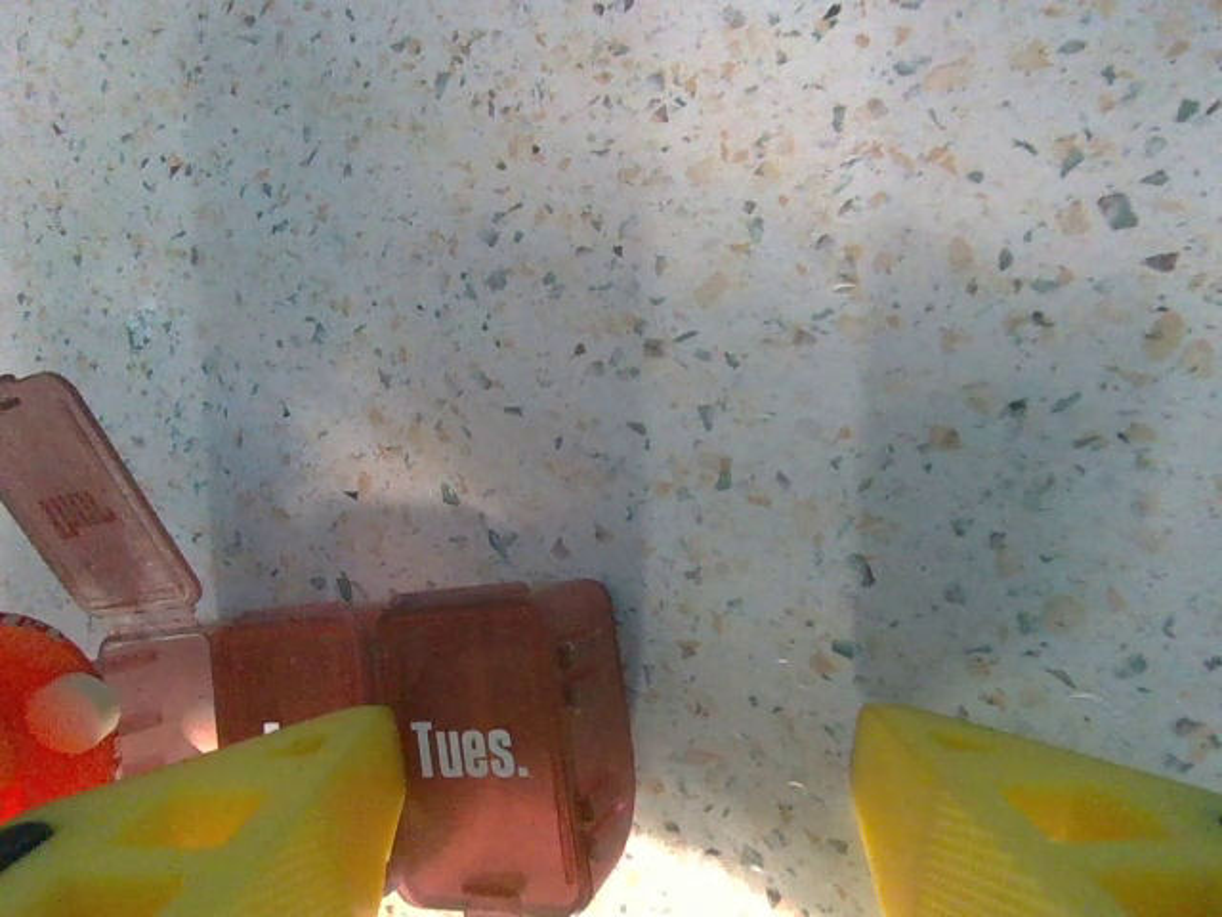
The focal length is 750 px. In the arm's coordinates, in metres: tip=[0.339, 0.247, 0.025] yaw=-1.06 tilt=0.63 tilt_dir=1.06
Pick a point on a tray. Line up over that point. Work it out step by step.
Tray: pixel (489, 736)
Where the gripper would land: (660, 716)
Offset right in the image ≈ -0.015 m
Offset up in the image ≈ 0.002 m
Image right, in the arm's axes = (cos(yaw), sin(yaw)) = (cos(-1.06), sin(-1.06)) = (0.489, -0.872)
Image up, in the arm's axes = (-sin(yaw), cos(yaw)) = (0.872, 0.489)
Move = offset right · image right + offset up · image up = -0.015 · (0.489, -0.872) + 0.002 · (0.872, 0.489) = (-0.006, 0.014) m
Target = tip + move = (0.339, 0.247) + (-0.006, 0.014) = (0.333, 0.261) m
Length of the move = √((-0.006)² + 0.014²) = 0.015 m
Already lined up (within 0.02 m)? 0.015 < 0.02, so yes
